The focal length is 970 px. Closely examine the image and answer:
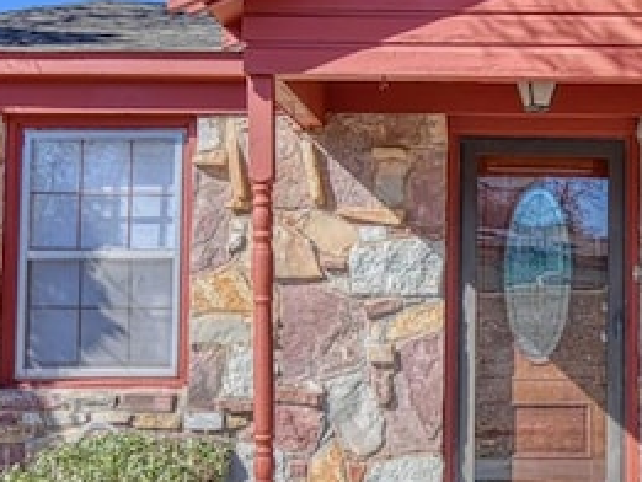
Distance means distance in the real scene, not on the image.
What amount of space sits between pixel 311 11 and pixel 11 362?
8.83 feet

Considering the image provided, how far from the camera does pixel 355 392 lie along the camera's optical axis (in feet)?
17.1

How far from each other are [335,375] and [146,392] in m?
0.98

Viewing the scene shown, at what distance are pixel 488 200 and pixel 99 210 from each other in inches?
82.7

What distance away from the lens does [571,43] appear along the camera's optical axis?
379cm

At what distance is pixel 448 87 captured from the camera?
5054 mm

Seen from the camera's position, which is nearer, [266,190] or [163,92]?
[266,190]

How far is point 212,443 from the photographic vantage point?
5.12 m

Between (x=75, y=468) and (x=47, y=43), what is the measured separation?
8.08ft

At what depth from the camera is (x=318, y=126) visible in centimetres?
524

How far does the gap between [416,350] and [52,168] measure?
219 cm

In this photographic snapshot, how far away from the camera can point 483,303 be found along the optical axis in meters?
5.27

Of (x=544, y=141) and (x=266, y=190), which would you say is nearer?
(x=266, y=190)

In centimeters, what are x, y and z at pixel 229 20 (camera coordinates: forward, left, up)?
(430, 38, 94)

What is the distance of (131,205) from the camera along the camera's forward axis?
547 cm

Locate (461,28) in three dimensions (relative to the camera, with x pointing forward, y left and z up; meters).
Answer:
(3.85, -0.56, 0.85)

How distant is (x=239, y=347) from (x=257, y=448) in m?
1.36

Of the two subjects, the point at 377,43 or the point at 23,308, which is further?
the point at 23,308

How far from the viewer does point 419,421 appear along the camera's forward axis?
5153 mm

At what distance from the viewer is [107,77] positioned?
530 cm

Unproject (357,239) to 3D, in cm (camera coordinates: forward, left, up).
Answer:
(526, -21, 1)
